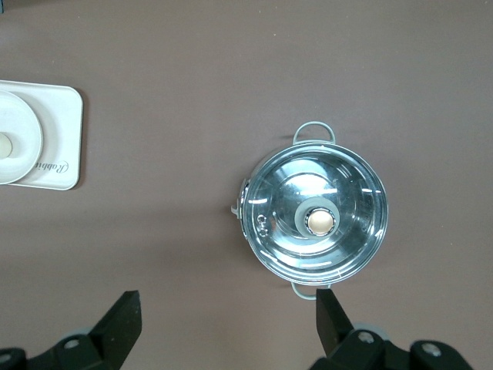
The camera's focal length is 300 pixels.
How far ahead of the fingertips, along the gripper's axis, is the pot located at column 310, row 210? Round it. 29 cm
For the pot located at column 310, row 210, what's the left/right correction for the gripper? Round it. 11 cm to the right
